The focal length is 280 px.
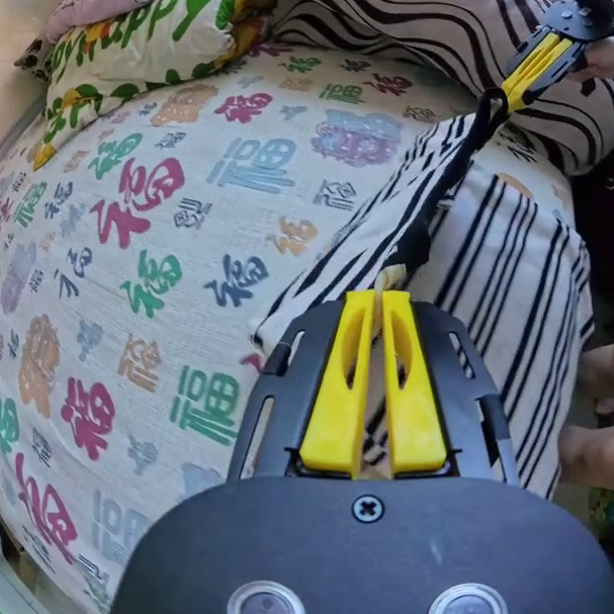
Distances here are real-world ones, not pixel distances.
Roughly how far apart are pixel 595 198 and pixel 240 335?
840mm

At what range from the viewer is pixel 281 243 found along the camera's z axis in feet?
1.349

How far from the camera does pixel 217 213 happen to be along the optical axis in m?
0.443

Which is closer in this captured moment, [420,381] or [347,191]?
[420,381]

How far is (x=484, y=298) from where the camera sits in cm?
35.4

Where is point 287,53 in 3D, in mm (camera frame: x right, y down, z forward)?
(-105, -726, 631)

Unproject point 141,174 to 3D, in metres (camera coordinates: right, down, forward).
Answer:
(-0.353, -0.254, 0.501)

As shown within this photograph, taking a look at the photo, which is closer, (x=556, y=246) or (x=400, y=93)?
(x=556, y=246)

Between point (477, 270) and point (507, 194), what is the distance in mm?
170

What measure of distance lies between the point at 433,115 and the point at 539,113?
23.6 centimetres

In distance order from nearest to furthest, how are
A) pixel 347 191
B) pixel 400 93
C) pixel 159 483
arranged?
pixel 159 483 < pixel 347 191 < pixel 400 93

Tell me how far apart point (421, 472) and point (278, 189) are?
1.495 ft

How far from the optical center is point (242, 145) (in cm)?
49.4

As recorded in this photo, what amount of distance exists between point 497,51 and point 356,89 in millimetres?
332

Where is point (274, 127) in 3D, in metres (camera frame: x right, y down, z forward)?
(-0.081, -0.351, 0.504)

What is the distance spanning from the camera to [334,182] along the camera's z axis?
1.436 feet

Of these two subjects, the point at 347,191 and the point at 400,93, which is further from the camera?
the point at 400,93

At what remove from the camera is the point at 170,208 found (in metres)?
0.459

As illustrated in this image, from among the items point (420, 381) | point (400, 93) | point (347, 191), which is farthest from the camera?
point (400, 93)

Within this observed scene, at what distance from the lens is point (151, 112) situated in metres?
0.590

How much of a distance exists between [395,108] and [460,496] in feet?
2.221

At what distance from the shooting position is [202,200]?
1.496 ft

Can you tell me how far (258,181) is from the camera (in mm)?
456
